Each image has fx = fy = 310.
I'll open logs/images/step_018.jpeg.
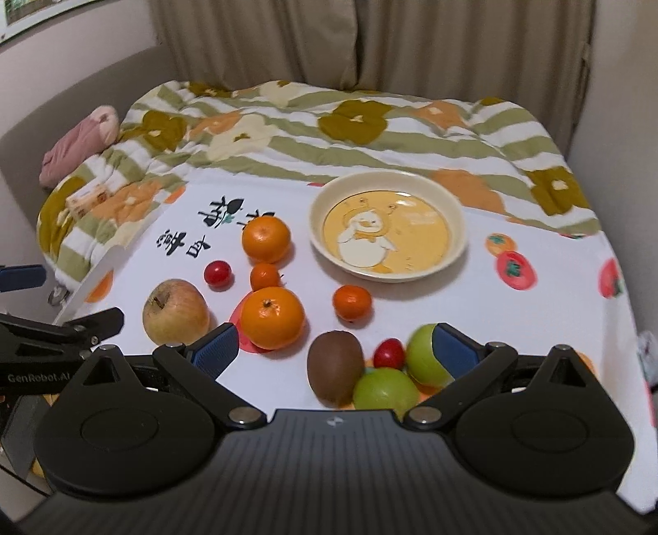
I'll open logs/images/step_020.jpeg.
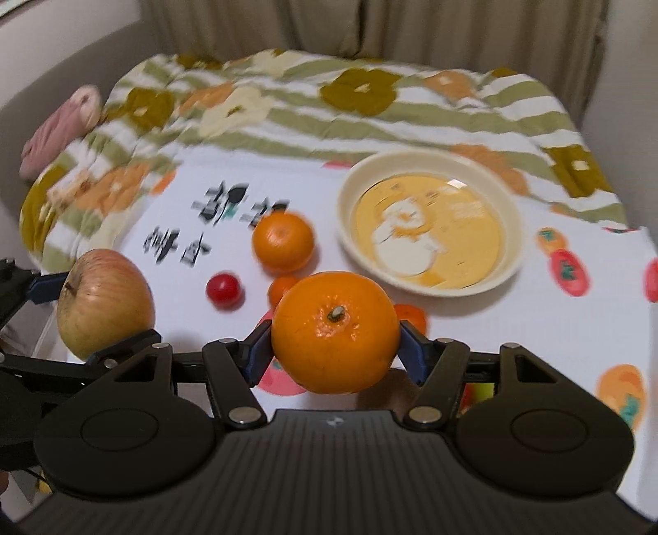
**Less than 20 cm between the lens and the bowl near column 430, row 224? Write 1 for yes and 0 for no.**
0

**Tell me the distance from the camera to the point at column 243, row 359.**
Around 9.9 cm.

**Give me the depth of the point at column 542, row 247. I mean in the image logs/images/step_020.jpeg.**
Around 29.1 cm.

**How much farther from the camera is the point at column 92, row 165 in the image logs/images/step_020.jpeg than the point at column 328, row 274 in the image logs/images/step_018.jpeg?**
37.0 cm.

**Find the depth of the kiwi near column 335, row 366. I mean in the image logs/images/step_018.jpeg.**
Around 24.4 cm.

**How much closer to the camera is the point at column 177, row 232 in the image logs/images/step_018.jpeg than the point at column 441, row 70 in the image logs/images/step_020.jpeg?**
60.1 cm.

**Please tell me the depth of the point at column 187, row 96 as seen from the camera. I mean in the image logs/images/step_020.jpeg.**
Around 97.3 cm.

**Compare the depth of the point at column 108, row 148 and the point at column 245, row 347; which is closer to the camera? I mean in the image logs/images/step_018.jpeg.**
The point at column 245, row 347.

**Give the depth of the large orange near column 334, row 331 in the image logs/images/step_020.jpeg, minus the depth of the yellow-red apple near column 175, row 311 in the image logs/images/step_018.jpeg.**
-14.4 cm.

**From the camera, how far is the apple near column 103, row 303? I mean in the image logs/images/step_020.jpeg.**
Around 12.6 cm.

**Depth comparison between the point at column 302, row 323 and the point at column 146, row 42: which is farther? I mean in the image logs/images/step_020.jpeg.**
The point at column 146, row 42.

